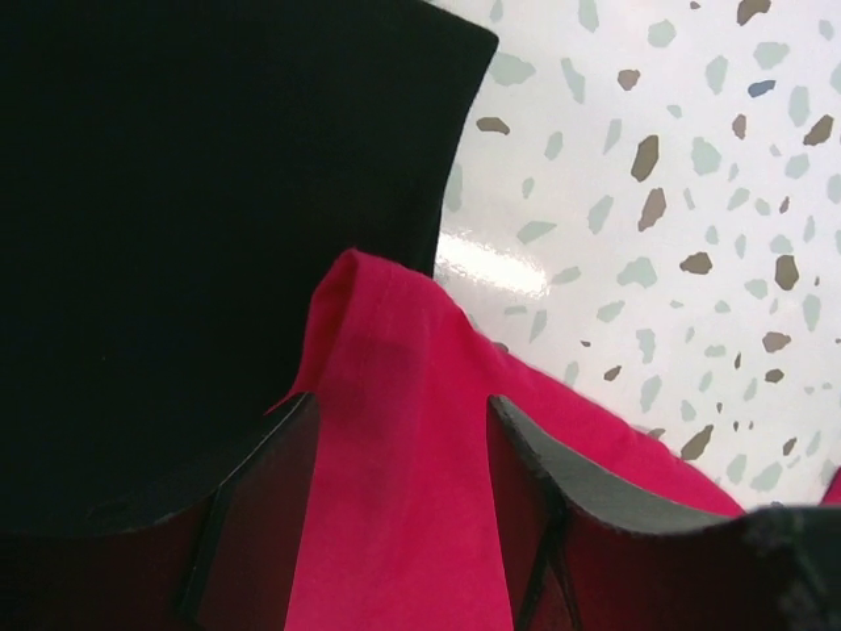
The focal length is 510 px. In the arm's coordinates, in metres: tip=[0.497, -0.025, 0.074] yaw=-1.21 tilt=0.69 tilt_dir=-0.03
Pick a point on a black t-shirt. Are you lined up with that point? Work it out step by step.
Black t-shirt: at (197, 197)
Spot straight below the gripper: (381, 377)
Gap right in the image: about -0.054 m
Gap up in the image: about 0.059 m
Image right, in the arm's axes = (cos(yaw), sin(yaw)) = (cos(-1.21), sin(-1.21)) = (0.353, -0.936)
Image up, in the arm's axes = (-sin(yaw), cos(yaw)) = (0.936, 0.353)
Move = gap right * image right + gap up * image up = -0.054 * (0.353, -0.936) + 0.059 * (0.936, 0.353) = (0.036, 0.071) m
New position = tip + move = (0.497, -0.025) + (0.036, 0.071) = (0.533, 0.046) m
Distance to move = sqrt(0.036^2 + 0.071^2) = 0.080 m
Lined up (within 0.02 m)? 0.080 >= 0.02, so no
